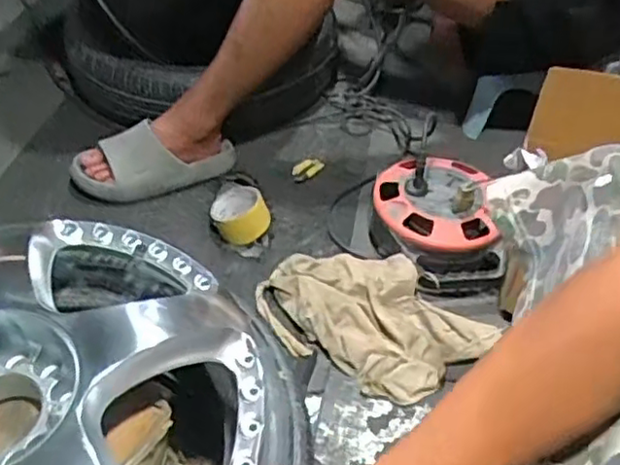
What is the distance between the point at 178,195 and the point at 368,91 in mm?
446

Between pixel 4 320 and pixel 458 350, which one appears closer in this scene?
pixel 4 320

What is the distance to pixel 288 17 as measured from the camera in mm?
1066

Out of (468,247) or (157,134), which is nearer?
(468,247)

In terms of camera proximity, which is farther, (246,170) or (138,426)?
(246,170)

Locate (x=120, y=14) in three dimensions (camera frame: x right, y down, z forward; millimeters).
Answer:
(-308, -355, 1078)

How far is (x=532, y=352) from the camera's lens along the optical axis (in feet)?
1.245

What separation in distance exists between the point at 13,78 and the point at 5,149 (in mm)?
351

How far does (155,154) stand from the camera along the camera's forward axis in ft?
3.583

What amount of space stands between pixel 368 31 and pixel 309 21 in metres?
0.402

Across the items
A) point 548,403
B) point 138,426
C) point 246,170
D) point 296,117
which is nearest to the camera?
point 548,403

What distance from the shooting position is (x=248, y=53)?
3.411 ft

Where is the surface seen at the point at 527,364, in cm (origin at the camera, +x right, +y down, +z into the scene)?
(12.5, 7.6, 38.2)

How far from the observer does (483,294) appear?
96.4cm

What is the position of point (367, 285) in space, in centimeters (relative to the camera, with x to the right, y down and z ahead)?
(8.0, 7.4, 92.1)

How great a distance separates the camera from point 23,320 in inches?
22.52

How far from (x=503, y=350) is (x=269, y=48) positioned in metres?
0.792

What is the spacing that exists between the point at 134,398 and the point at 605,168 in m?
0.432

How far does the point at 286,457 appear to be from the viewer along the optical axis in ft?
2.019

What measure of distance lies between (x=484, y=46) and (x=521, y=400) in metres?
0.971

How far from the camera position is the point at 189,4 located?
106.7 centimetres

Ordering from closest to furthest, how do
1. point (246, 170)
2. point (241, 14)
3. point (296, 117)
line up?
1. point (241, 14)
2. point (246, 170)
3. point (296, 117)

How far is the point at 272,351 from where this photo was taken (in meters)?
0.691
